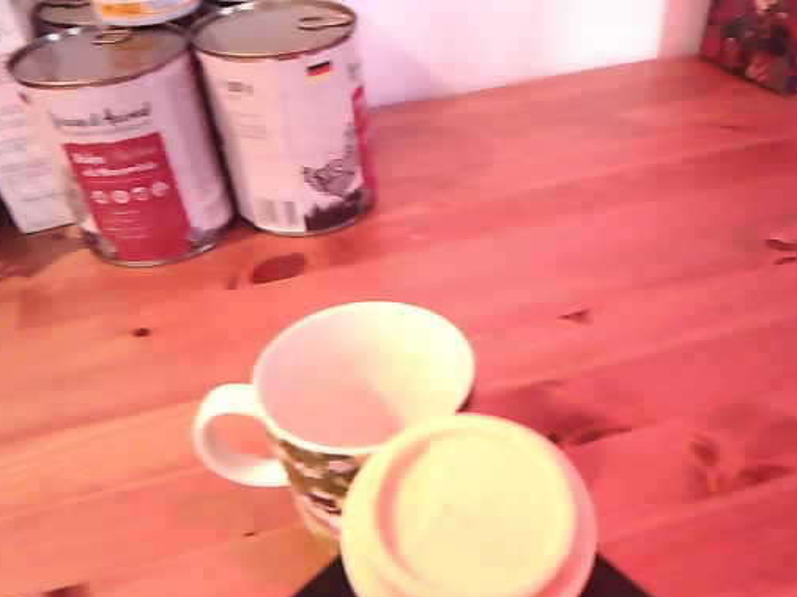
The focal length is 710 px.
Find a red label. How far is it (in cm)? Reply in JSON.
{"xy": [123, 148], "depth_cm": 41.1}
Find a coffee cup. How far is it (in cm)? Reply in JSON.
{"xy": [400, 323], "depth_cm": 26.5}
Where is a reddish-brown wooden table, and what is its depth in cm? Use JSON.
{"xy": [745, 315], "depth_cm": 39.9}
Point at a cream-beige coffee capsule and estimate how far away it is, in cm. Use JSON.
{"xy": [470, 528], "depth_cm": 9.4}
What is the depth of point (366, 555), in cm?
9.1
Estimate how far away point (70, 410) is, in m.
0.371
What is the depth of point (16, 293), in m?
0.451
